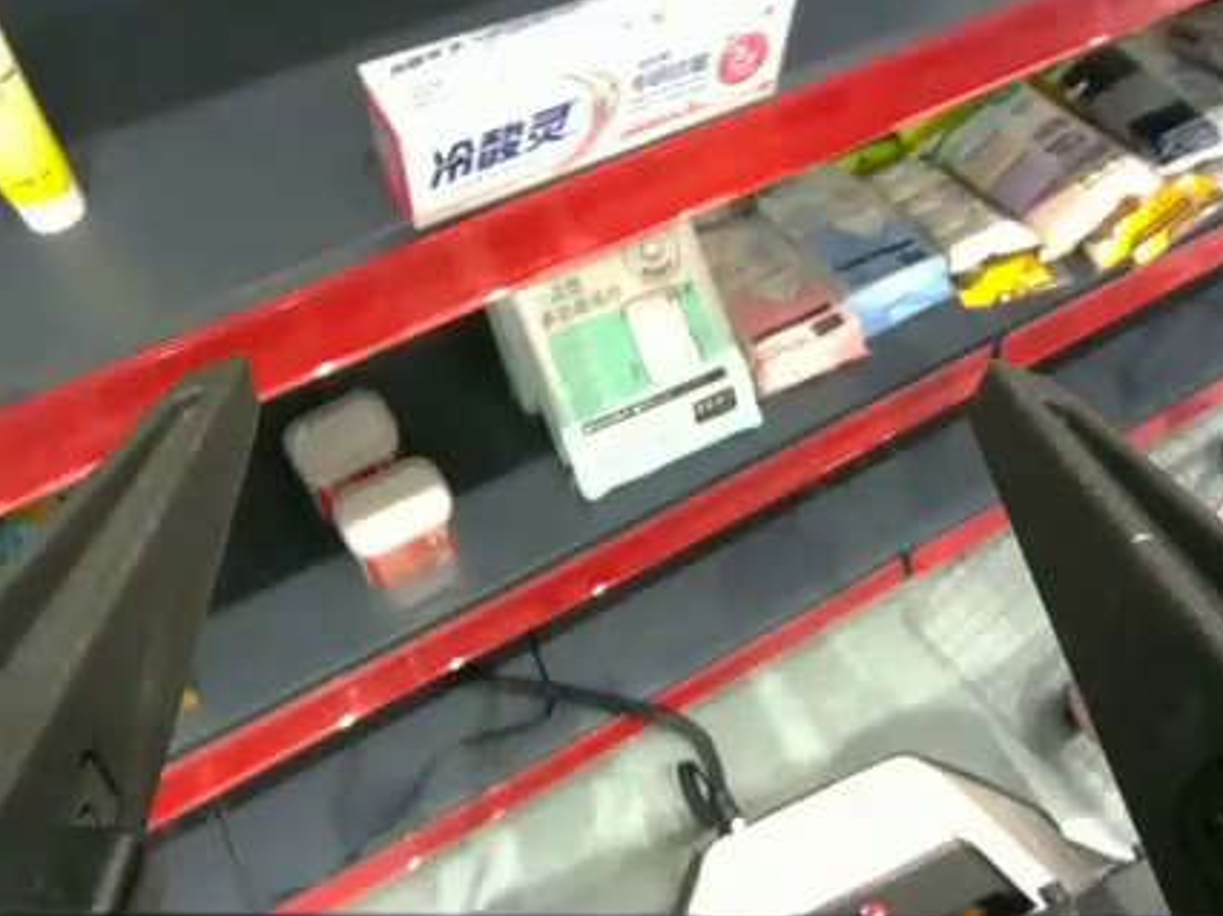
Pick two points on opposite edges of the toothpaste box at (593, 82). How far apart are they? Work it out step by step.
Actual size ≈ 6.7 cm
Opposite edges: (567, 3), (618, 156)
Size in pixels = √((618 − 567)² + (156 − 3)²) = 161 px
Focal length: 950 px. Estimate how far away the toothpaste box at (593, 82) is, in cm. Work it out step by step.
Depth = focal length × actual size / size in pixels = 950 × 6.7 / 161 = 39.5 cm
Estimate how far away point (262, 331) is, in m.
0.394
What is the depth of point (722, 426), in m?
0.817
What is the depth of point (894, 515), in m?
1.234
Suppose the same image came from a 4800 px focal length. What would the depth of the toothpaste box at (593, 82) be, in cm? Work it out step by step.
Depth = focal length × actual size / size in pixels = 4800 × 6.7 / 161 = 199.8 cm
